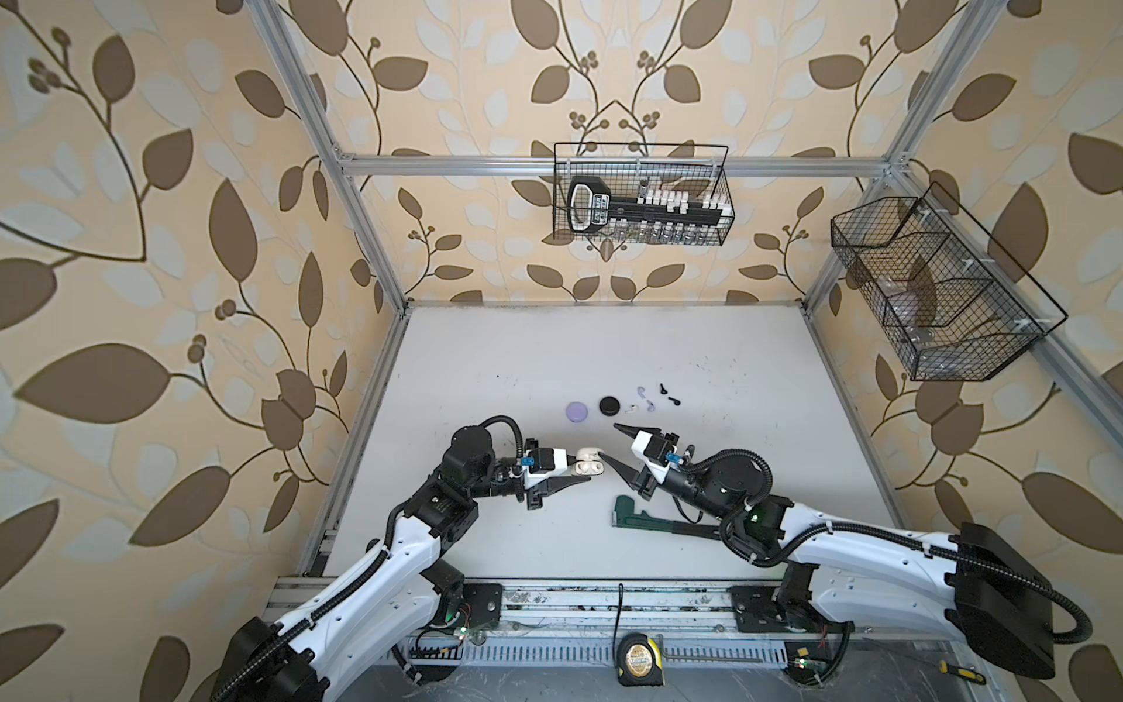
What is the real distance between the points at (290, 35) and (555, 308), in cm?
77.9
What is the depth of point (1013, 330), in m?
0.644
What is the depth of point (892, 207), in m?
0.938
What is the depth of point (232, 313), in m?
0.680
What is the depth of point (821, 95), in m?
0.837
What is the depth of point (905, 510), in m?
0.903
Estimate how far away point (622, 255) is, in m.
1.131
